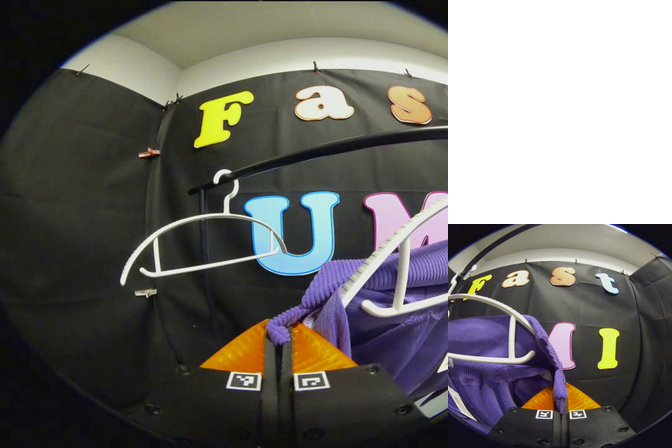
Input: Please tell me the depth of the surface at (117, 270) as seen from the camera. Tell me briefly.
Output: It's roughly 0.772 m from the lens.
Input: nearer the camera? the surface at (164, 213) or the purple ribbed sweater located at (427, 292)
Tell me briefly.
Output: The purple ribbed sweater located at (427, 292) is closer.
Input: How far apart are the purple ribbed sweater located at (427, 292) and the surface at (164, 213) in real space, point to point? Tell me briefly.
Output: Around 0.941 m, point to point.
